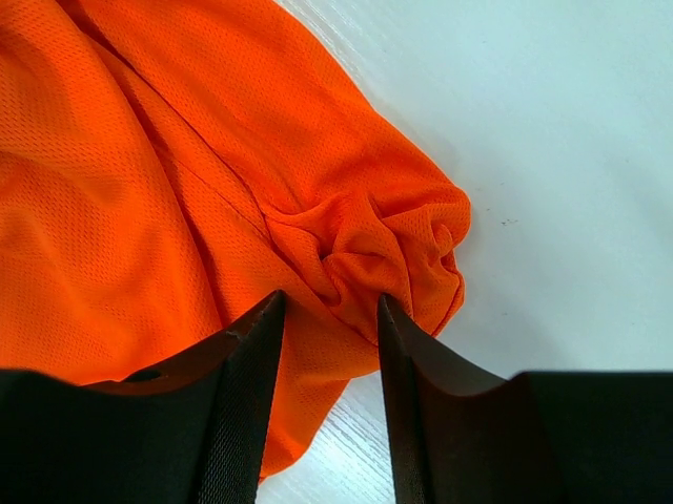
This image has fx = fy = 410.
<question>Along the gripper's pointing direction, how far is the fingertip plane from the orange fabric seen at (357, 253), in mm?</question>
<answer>That'd be 20 millimetres.</answer>
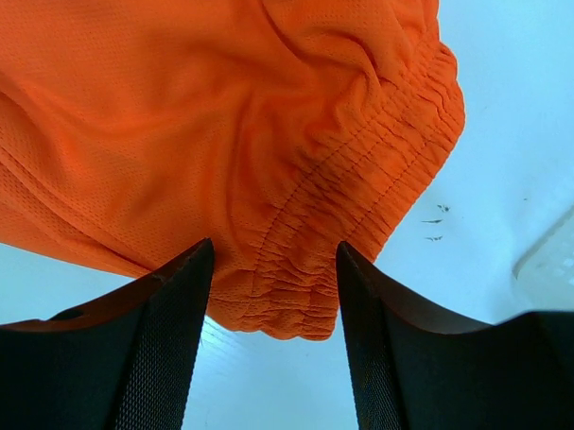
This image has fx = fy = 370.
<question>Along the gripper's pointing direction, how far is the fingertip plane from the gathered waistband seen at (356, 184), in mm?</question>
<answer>That'd be 28 millimetres.</answer>
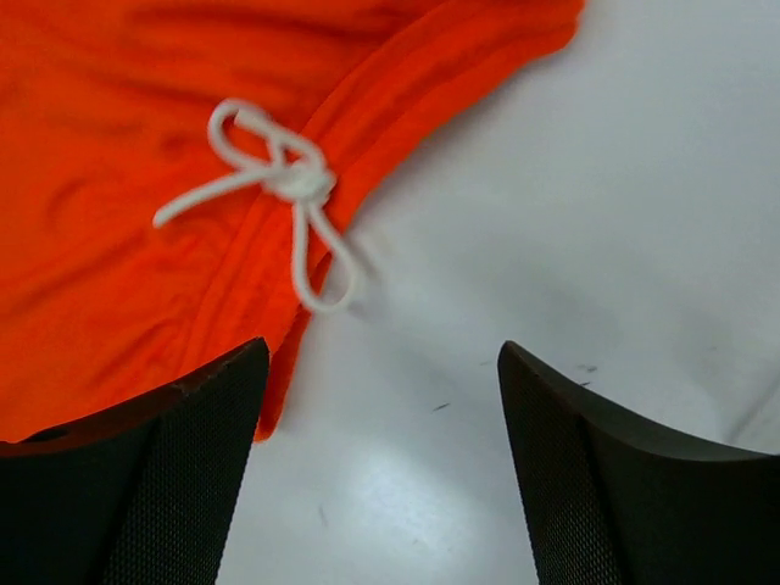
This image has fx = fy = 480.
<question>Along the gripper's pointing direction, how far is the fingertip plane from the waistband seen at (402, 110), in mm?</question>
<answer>That'd be 133 millimetres.</answer>
